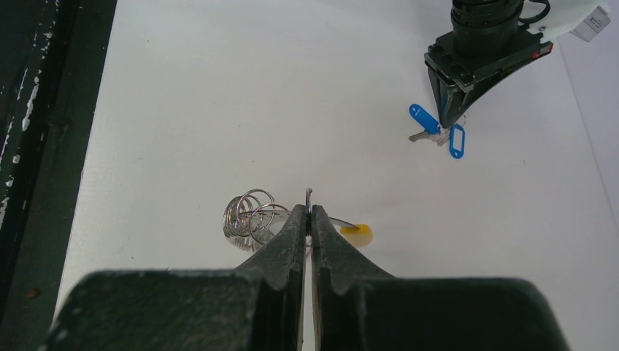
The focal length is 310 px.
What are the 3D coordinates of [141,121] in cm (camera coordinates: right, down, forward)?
(-15.0, -4.8, 27.3)

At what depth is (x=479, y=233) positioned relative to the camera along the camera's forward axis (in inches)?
14.82

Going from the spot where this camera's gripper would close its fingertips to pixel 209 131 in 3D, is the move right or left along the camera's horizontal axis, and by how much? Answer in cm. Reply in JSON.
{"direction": "left", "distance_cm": 9.4}

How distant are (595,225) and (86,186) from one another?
0.639m

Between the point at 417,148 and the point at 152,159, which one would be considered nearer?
the point at 152,159

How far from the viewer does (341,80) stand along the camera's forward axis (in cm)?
36.7

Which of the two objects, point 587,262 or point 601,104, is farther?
point 601,104

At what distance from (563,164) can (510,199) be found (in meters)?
0.146

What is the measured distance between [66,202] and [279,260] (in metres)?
0.244

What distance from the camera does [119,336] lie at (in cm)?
3.0

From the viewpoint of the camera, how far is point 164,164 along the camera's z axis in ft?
0.885

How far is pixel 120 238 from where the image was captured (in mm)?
242

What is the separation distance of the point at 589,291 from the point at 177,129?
546 mm

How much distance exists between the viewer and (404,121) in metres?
0.384

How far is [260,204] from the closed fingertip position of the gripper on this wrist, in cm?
15.1

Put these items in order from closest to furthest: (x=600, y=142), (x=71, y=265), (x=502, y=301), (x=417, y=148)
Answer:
(x=502, y=301) < (x=71, y=265) < (x=417, y=148) < (x=600, y=142)

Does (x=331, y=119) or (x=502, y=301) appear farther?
(x=331, y=119)

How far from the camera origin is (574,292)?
405 mm

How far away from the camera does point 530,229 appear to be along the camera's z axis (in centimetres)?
41.0

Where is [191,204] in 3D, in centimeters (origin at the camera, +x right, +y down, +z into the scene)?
(-10.3, 2.4, 26.8)

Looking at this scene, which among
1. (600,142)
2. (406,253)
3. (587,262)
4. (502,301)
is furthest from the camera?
(600,142)

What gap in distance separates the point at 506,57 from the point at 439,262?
21.8 centimetres

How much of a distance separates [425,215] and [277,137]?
0.617ft

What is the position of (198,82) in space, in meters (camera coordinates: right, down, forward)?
(-0.111, -0.090, 0.303)

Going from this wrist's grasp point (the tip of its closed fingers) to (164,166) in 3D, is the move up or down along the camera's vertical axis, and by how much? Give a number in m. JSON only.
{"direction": "up", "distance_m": 0.025}

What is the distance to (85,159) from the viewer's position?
0.250 meters

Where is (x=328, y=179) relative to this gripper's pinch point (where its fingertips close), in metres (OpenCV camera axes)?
(0.019, -0.013, 0.173)
